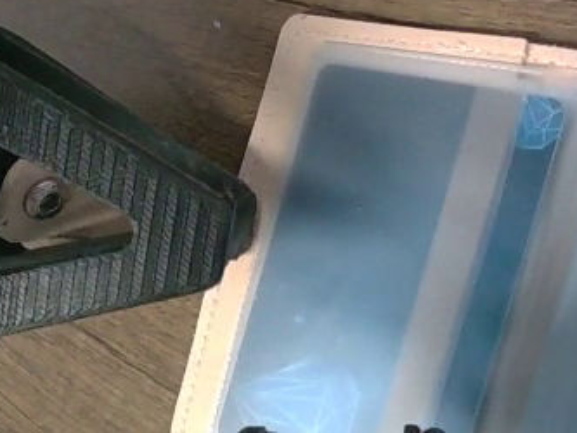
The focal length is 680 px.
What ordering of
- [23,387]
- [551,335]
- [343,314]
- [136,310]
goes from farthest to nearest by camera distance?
[23,387], [136,310], [343,314], [551,335]

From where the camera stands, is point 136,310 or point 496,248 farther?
point 136,310

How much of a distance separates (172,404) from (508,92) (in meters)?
0.11

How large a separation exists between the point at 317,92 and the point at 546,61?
4.9cm

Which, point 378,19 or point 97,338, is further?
point 97,338

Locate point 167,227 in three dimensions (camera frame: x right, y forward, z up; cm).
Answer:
(-1.9, 10.9, -0.2)

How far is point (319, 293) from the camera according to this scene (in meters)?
0.14

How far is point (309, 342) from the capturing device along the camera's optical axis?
14.0cm

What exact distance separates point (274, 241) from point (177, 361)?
0.04m

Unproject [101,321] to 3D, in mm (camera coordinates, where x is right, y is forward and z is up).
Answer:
(-50, 183, -28)

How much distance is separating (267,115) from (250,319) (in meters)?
0.05

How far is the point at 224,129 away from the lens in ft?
0.55

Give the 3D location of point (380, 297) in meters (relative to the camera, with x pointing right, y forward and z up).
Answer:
(0.018, 0.132, -0.016)

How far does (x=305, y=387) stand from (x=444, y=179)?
51mm

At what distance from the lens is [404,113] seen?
0.442 ft

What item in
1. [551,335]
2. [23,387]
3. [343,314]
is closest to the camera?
[551,335]

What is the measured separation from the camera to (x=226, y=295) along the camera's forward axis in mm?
156

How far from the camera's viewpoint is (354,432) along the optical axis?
132 mm

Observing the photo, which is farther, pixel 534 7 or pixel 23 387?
pixel 23 387

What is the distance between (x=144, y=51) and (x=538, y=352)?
129 millimetres

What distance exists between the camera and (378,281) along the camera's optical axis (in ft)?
0.43

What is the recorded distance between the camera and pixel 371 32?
0.474 feet

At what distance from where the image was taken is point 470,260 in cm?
12.2
